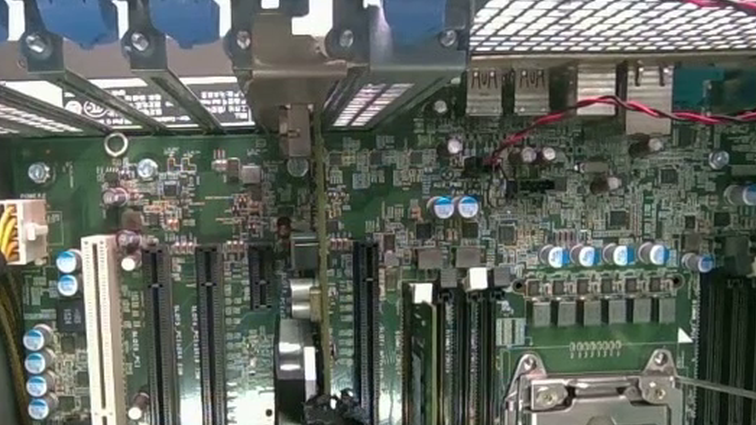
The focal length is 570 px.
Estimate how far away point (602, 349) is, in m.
0.233
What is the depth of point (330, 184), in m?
0.224
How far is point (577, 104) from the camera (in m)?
0.184
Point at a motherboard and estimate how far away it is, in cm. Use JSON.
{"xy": [506, 308], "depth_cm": 23.1}
